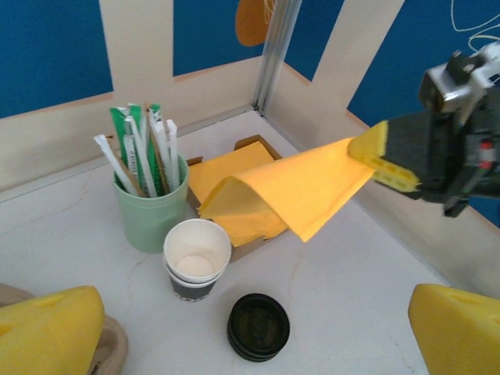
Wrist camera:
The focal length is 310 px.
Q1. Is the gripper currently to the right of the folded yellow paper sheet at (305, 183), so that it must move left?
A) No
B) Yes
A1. A)

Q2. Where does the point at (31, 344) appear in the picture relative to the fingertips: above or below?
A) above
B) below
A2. B)

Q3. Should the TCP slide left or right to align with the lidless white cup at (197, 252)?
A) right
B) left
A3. B)

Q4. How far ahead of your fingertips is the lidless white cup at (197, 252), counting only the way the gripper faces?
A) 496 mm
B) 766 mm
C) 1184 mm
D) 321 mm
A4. D)

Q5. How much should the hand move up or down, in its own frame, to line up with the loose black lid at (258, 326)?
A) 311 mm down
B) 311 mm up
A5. A)

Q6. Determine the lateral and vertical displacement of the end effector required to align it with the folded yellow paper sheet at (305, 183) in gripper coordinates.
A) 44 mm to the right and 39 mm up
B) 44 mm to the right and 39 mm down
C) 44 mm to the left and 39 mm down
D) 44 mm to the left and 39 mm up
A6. B)

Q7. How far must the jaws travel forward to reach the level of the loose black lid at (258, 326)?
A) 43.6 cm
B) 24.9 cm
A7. B)

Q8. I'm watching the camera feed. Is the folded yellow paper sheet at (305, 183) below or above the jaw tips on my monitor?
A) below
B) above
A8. B)

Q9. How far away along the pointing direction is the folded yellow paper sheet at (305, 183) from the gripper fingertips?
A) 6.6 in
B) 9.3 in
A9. A)

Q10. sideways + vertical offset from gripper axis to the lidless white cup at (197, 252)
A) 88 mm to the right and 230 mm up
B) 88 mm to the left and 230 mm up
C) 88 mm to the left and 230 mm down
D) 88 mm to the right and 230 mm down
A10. C)

